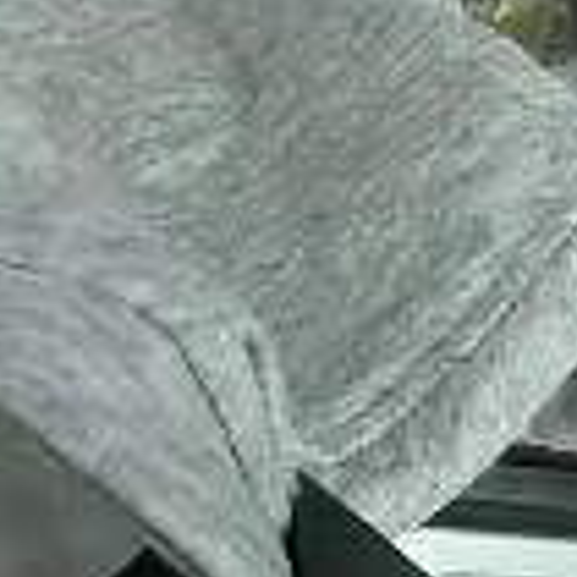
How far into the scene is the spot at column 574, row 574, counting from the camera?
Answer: Close to 40 cm.
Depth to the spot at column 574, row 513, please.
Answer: I'd estimate 39 cm.
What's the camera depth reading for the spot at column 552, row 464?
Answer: Depth: 39 cm.
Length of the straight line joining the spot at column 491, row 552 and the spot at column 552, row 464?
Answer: Best guess: 3 cm.
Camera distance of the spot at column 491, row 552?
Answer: Estimated at 39 cm.
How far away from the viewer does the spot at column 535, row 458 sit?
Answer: The depth is 39 cm.
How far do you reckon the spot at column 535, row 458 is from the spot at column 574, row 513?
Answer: 2 cm
